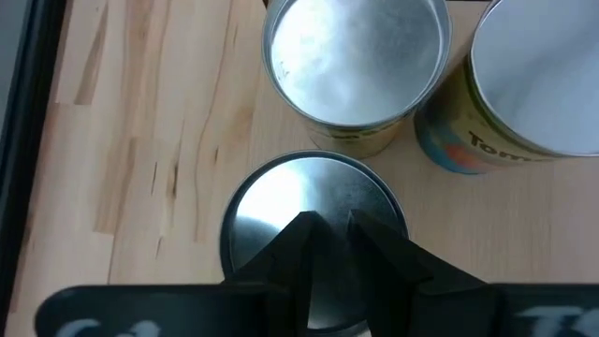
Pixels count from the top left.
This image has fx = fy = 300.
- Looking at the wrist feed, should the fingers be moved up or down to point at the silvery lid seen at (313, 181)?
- Up
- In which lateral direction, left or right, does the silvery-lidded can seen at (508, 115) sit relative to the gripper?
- Right
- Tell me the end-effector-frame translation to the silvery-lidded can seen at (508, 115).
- 2.4 inches to the right; 1.5 inches up; 0.2 inches forward
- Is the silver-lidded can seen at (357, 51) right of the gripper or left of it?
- Right
